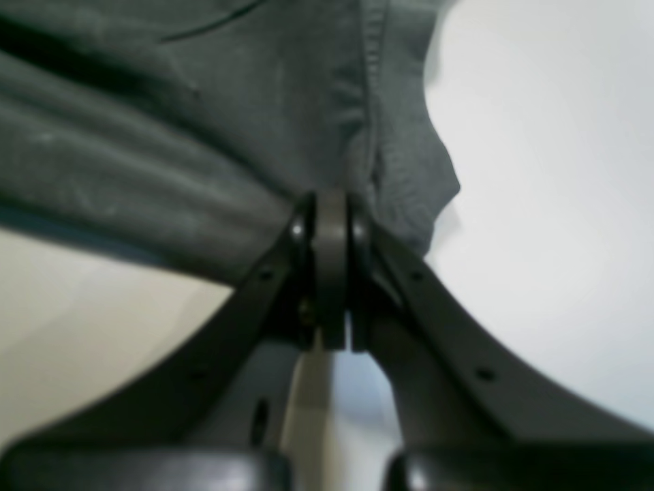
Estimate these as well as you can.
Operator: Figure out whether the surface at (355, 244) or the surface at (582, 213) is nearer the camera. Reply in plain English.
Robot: Weighing the surface at (582, 213) against the surface at (355, 244) for camera distance, the nearer is the surface at (355, 244).
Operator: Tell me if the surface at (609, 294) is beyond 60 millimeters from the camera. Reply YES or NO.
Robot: YES.
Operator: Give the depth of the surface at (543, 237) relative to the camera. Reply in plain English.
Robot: In camera coordinates, the surface at (543, 237) has a depth of 143 millimeters.
